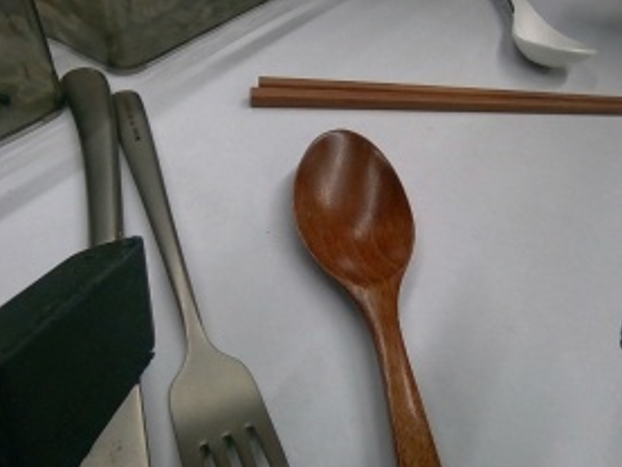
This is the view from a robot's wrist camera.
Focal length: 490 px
Input: What is the true 3D distance from the wooden spoon located at x=362, y=234 to the fork located at x=203, y=391 (cm)?
Output: 7.0 centimeters
Input: What's the distance to the wooden spoon located at x=362, y=234 from the camera position (cm)?
Output: 16.4 centimeters
Input: Camera-to-fork located at x=203, y=391 range (cm)?
Output: 13.4 centimeters
Input: Depth-wise, the point at x=474, y=57 or the point at x=376, y=333: which comes first?
Output: The point at x=376, y=333
Input: How far apart, point to point, are the point at x=376, y=333 and the point at x=191, y=124 (cm)?
Output: 12.2 centimeters
Input: In this picture, how far from the camera is the point at x=528, y=124 (cm)?
Output: 23.4 centimeters
Input: Which one's further back, the point at x=522, y=436 or the point at x=191, y=124?
Output: The point at x=191, y=124
Input: What's the 3D distance the point at x=528, y=124 to the point at x=618, y=344 (cm)?
Output: 12.0 centimeters
